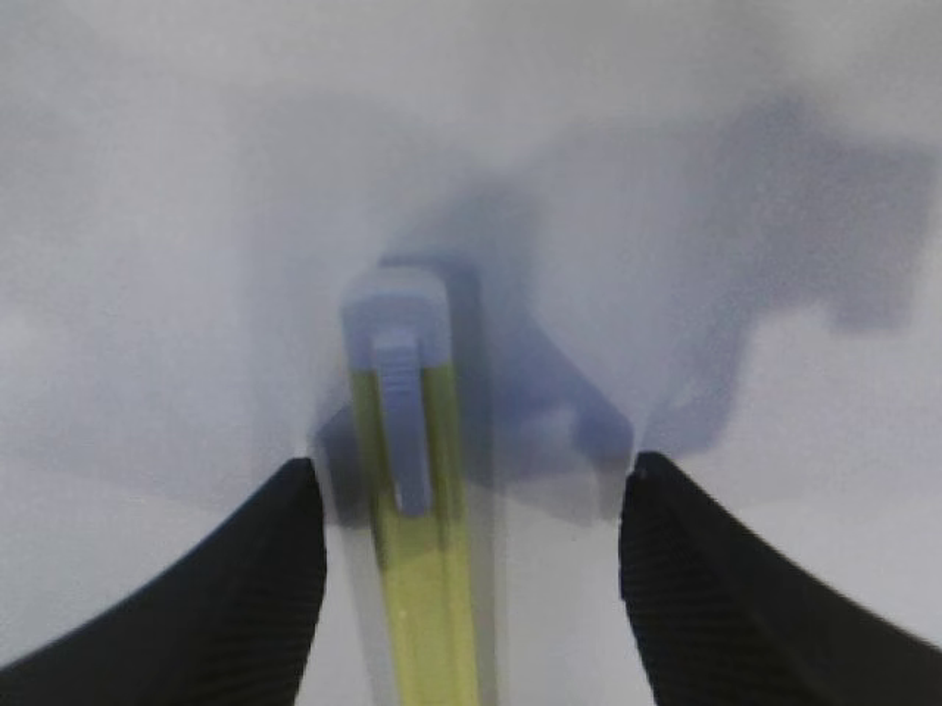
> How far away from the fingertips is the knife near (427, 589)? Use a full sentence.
The gap from the gripper tips to the knife near (427, 589) is around 0.020 m.
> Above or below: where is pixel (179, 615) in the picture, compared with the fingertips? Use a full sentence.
Pixel (179, 615) appears below the fingertips in the picture.
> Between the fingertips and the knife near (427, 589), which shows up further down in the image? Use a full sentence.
The knife near (427, 589) is further down in the image.
